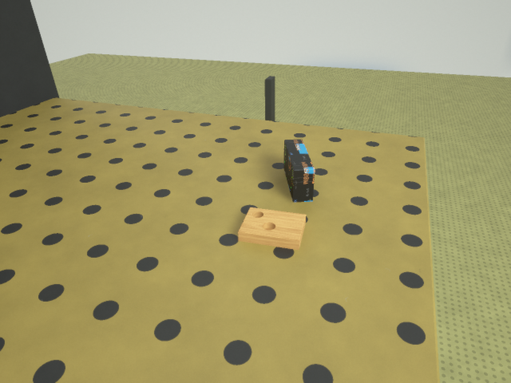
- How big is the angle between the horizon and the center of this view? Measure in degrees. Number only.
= 31
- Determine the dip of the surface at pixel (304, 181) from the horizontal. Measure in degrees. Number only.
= 90
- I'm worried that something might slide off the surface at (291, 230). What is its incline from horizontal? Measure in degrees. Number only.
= 0
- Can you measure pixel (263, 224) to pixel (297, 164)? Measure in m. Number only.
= 0.088
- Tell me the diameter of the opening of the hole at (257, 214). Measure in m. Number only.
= 0.012
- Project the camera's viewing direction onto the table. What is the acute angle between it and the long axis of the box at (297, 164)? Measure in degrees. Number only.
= 3
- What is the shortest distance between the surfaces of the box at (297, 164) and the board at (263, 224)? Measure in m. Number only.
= 0.038
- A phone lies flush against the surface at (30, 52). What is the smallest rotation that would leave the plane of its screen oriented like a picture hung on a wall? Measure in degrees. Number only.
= 0
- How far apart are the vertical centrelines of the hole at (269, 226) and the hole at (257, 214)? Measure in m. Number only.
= 0.024
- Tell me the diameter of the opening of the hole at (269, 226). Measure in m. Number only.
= 0.014
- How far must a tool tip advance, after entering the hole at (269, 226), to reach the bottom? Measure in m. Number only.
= 0.007
